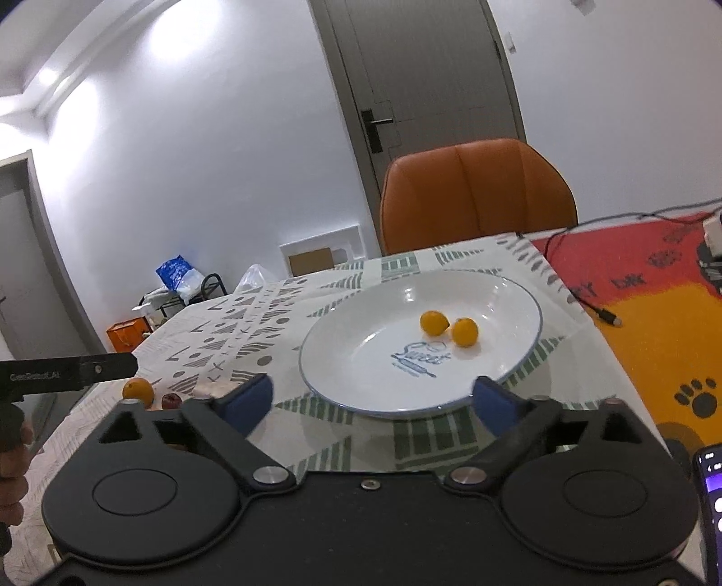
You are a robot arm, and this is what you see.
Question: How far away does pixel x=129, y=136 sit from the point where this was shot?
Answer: 1580 millimetres

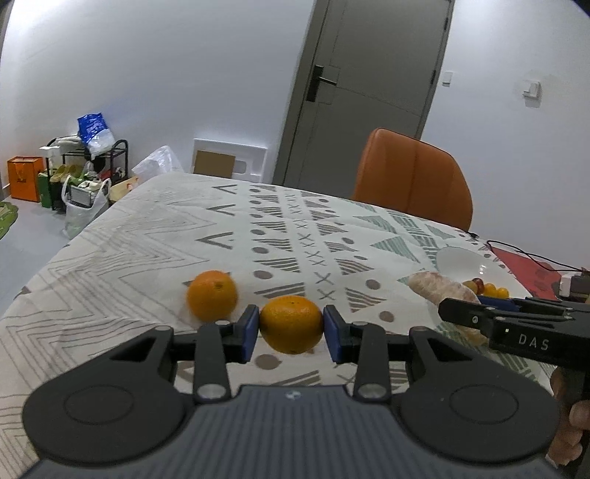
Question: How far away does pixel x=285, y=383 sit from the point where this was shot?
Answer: 179 millimetres

